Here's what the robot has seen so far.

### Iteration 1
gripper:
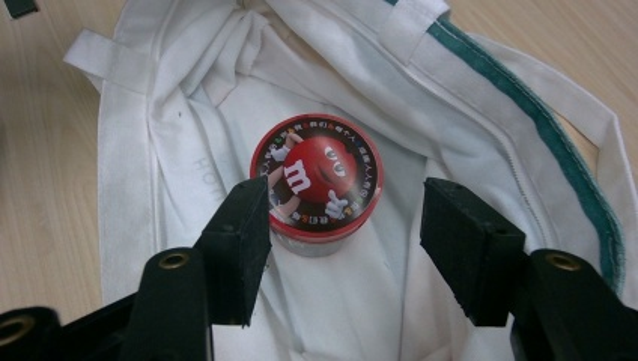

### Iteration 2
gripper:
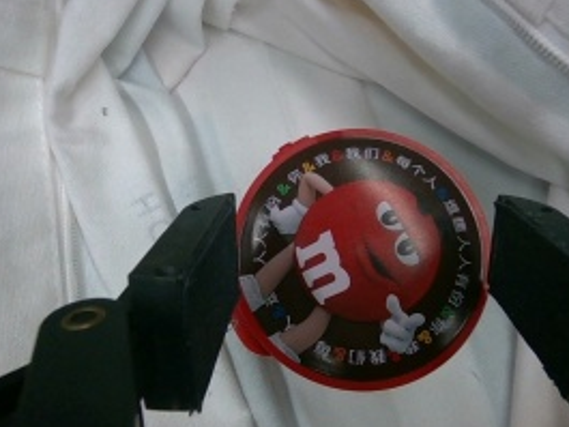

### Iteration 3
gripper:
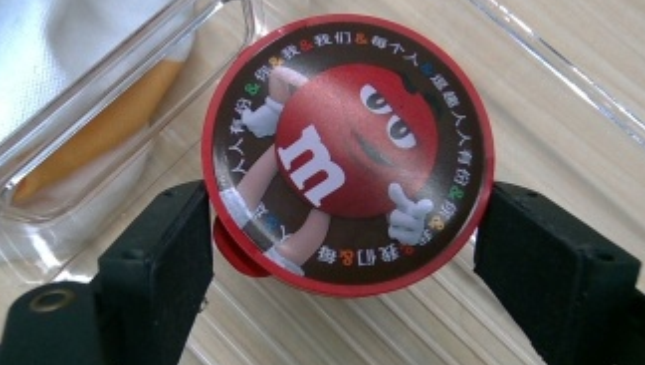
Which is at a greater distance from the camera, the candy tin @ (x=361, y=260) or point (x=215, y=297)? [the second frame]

For the candy tin @ (x=361, y=260) versus point (x=215, y=297), the deeper object is the candy tin @ (x=361, y=260).

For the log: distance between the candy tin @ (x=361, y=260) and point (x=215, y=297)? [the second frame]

The actual distance between the candy tin @ (x=361, y=260) and point (x=215, y=297) is close to 41 mm.

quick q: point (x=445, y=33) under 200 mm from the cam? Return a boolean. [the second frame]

True

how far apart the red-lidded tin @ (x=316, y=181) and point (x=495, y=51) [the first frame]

In the real scene, the red-lidded tin @ (x=316, y=181) and point (x=495, y=51) are separated by 232 mm, point to point.

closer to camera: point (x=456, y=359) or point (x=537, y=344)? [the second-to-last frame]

From the camera's viewpoint, the closer of point (x=456, y=359) and point (x=537, y=344) is point (x=537, y=344).

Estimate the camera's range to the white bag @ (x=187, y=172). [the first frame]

The range from the camera to the white bag @ (x=187, y=172) is 211 mm.

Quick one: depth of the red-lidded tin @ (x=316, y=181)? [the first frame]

Looking through the camera, the red-lidded tin @ (x=316, y=181) is about 153 mm away.

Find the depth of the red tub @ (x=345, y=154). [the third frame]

The range from the camera to the red tub @ (x=345, y=154) is 78 mm.

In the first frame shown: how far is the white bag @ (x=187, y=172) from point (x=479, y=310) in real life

From point (x=479, y=310) to the white bag @ (x=187, y=172) it is 186 mm.

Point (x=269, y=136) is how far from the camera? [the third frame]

Point (x=269, y=136) is at a depth of 79 mm.

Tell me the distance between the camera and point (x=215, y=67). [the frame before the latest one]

Point (x=215, y=67) has a depth from the camera of 208 mm.

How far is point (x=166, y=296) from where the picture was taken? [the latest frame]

From the lens, point (x=166, y=296) is about 70 mm away.

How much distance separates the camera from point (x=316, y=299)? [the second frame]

From where the picture was taken, point (x=316, y=299) is about 109 mm away.

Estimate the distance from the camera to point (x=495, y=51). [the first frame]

Point (x=495, y=51) is at a depth of 283 mm.

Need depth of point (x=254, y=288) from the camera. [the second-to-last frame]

Looking through the camera, point (x=254, y=288) is about 112 mm away.

